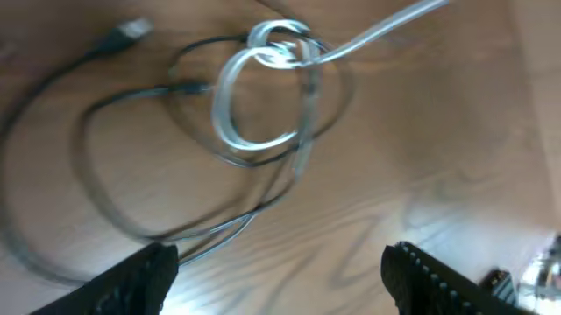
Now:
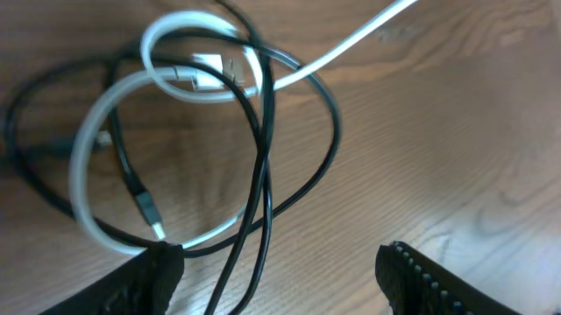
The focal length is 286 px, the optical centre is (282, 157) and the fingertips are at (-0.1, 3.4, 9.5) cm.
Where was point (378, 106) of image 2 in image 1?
[373, 92]
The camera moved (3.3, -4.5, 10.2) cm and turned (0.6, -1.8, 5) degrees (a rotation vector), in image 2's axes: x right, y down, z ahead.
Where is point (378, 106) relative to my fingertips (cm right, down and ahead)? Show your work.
In image 1: (373, 92)
Lens distortion: small
Without the rotation = (373, 92) rotated by (-0.6, 1.8, -5) degrees = (377, 86)
Shift in y = 86 − 106 = -20 px
Pixels from centre = 86 − 157 = -71 px
Depth = (focal length × move down − pixels from centre × move ahead) / shift = (286 × (-4.5) − (-71) × 10.2) / (-20) = (-1287 − (-724.2)) / (-20) = -562.8 / (-20) = 28.1 cm
Right of the camera = (x − centre x) × depth / focal length = (378 − 282) × 28.1 / 286 = 9.4 cm
Down from the camera = (y − centre y) × depth / focal length = (106 − 157) × 28.1 / 286 = -5.0 cm
Offset = (right, down, depth) − fingertips = (9.4, -5.0, 28.1) − (-0.1, 3.4, 9.5) = (9.5, -8.4, 18.6) cm
If I closed now, would that point be between the fingertips? no
